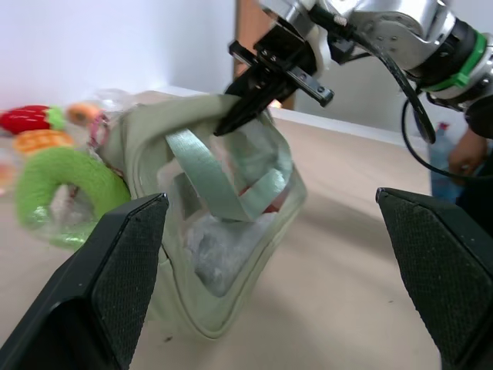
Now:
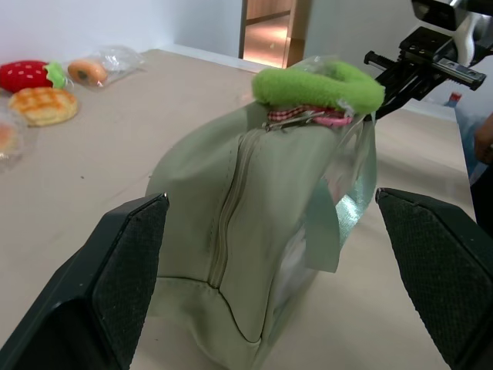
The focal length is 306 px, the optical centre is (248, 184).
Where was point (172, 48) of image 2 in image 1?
[166, 90]
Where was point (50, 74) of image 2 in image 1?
[50, 117]
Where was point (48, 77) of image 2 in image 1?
[48, 120]
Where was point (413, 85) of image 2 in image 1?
moved
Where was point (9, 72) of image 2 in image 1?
[12, 116]
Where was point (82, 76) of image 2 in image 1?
[79, 118]
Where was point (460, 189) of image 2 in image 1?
hidden
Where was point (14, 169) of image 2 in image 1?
[11, 204]
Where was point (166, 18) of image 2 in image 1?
[160, 62]
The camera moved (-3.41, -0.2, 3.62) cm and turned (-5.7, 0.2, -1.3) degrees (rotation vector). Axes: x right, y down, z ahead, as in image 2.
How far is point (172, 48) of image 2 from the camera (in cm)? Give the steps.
Match in image 1: (166, 90)
Lens distortion: small
Without the rotation = (166, 90) rotated by (5.7, -0.2, 1.3) degrees = (164, 53)
Disparity in x = 164 - 172 = -8 px, too small to triangulate
Estimated depth ≈ 85.0 cm
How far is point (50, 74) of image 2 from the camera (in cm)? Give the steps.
Match in image 1: (50, 117)
Lens distortion: small
Without the rotation = (50, 117) rotated by (5.7, -0.2, 1.3) degrees = (45, 79)
Disparity in x = 45 - 50 = -5 px, too small to triangulate
Estimated depth ≈ 50.8 cm
